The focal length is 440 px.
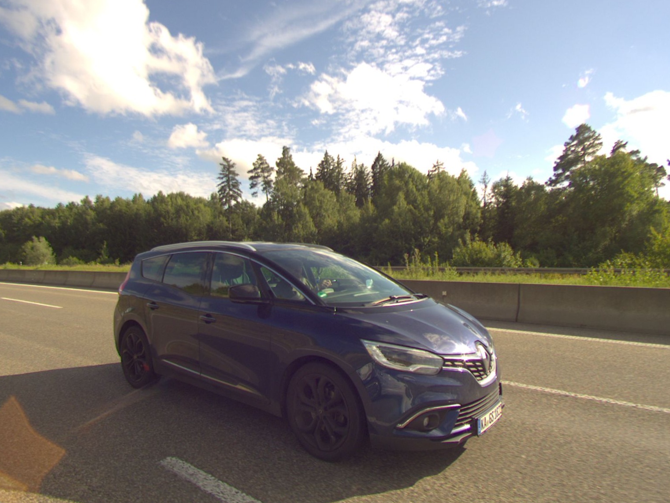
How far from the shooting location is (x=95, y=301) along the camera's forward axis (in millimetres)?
14770

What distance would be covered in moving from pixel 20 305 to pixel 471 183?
60569mm

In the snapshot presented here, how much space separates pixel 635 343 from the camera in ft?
23.9

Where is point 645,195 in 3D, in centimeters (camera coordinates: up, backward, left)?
(610, -5201, -3490)

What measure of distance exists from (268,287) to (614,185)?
181 feet

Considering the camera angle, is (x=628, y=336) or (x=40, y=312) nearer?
(x=628, y=336)

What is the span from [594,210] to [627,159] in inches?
256

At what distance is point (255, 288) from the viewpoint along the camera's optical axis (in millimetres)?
5576

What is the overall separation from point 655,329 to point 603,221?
5005 cm

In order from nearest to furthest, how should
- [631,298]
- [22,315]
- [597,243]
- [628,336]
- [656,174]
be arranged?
[628,336] < [631,298] < [22,315] < [597,243] < [656,174]

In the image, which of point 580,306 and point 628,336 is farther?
point 580,306

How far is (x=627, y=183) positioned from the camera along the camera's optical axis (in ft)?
166

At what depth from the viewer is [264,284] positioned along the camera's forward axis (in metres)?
5.94

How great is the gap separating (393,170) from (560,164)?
22.4 meters

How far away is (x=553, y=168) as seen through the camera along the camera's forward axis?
6151 centimetres

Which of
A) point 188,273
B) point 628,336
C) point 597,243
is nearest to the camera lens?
point 188,273

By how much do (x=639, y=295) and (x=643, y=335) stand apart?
2.86 feet

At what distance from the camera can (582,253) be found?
161 ft

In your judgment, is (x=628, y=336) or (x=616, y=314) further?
(x=616, y=314)

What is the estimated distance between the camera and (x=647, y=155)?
54.9 meters

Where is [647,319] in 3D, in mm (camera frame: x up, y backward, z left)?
(-1205, -8403, -5673)

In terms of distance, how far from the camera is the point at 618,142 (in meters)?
71.1

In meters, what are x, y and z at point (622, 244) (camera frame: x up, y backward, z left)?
(0.70, -49.08, -30.56)
